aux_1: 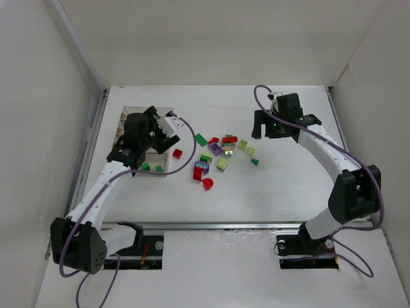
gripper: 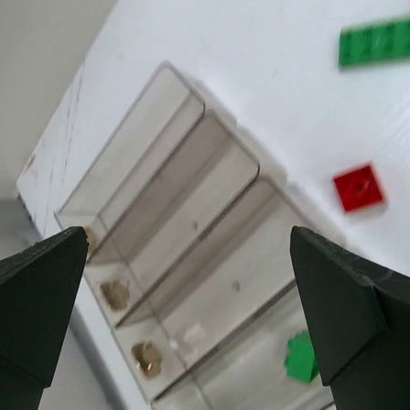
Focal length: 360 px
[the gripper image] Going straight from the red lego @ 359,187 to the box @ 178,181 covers 8 inches.
